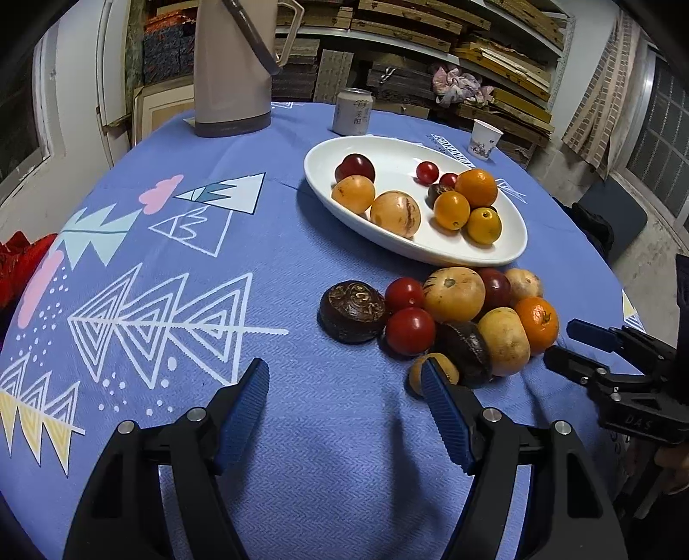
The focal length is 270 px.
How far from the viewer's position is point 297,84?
1.054 m

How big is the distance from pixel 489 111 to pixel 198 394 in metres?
1.690

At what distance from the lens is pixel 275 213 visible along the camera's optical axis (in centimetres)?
24.0

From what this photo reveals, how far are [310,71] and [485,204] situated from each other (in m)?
1.344

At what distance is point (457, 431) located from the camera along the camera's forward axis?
74 millimetres

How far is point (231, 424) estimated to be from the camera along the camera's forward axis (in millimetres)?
74

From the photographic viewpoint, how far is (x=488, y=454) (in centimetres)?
5.6

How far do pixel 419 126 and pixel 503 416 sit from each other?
0.699 metres

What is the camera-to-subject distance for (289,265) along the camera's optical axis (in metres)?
0.201

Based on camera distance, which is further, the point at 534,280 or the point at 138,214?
the point at 138,214

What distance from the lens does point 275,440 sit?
0.395ft

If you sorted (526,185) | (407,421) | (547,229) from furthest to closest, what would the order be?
(526,185) → (547,229) → (407,421)

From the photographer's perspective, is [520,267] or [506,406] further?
[520,267]

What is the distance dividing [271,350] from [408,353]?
82 millimetres

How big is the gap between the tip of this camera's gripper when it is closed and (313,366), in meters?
0.029

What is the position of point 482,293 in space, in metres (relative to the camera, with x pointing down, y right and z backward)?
(0.000, 0.094, -0.165)

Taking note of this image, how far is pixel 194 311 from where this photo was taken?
0.161 metres

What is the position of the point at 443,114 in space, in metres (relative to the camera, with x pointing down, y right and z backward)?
(-1.032, 0.564, -1.202)

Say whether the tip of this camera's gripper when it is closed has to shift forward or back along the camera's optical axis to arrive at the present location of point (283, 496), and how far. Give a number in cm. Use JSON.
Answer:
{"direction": "back", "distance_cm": 2.9}

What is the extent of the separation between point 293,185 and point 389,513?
1.001 ft

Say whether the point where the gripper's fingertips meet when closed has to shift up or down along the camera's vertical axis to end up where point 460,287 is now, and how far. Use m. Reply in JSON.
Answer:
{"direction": "up", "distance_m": 0.039}

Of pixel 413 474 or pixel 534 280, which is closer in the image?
pixel 413 474

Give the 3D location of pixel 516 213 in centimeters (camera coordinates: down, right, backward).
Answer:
(-9.7, 20.9, -26.4)

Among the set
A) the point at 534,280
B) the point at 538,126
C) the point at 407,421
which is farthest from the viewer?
the point at 538,126

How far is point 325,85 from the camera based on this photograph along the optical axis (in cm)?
108.3

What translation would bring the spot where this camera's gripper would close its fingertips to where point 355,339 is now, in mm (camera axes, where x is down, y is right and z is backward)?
(-6, 6, -30)

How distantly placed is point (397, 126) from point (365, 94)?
0.632 feet
